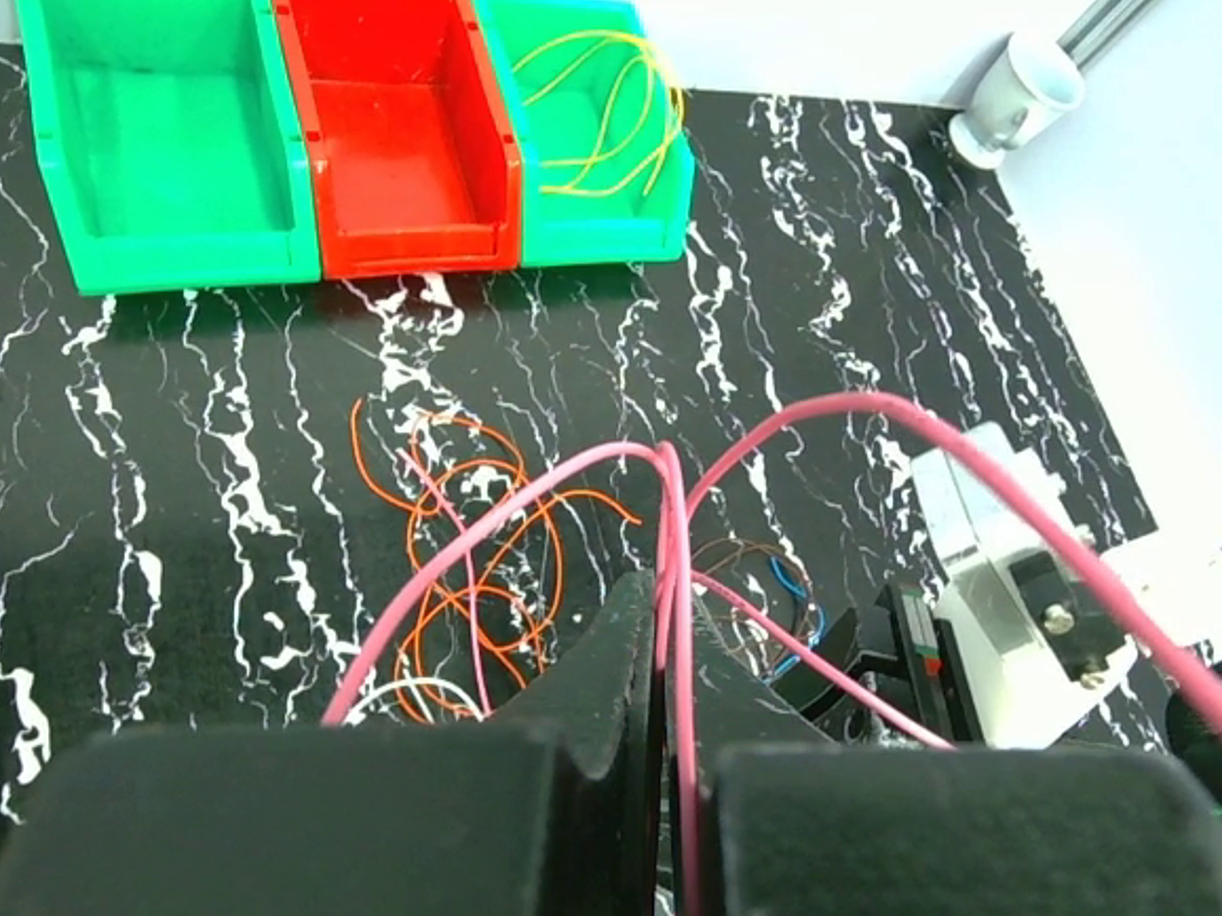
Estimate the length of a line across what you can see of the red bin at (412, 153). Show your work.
True span ≈ 12.1 cm
Opposite edges: (307, 139), (502, 103)
Apparent span = √((502 - 307)² + (139 - 103)²) = 198 px
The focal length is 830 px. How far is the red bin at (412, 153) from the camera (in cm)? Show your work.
Depth = focal length × true span / apparent span = 830 × 12.1 / 198 = 50.7 cm
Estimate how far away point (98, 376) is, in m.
0.441
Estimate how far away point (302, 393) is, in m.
0.480
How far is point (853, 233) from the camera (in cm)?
70.6
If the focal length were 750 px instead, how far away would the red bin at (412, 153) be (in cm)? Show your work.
Depth = focal length × true span / apparent span = 750 × 12.1 / 198 = 45.8 cm
